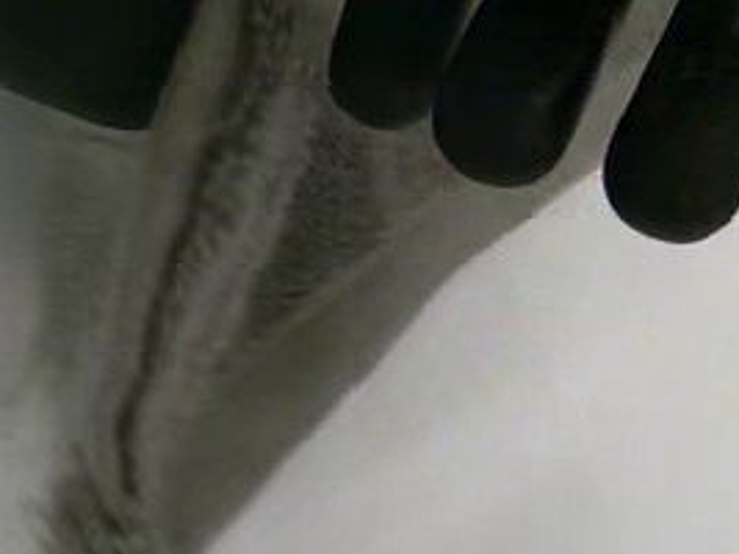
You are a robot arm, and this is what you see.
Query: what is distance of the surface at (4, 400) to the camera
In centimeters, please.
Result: 17.8 cm
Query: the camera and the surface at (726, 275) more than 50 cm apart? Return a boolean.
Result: false
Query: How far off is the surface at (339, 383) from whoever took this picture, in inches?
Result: 8.6 in
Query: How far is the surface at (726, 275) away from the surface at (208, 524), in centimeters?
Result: 16.7 cm
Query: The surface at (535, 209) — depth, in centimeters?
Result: 25.8 cm
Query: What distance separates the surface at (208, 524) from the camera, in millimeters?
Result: 198 mm
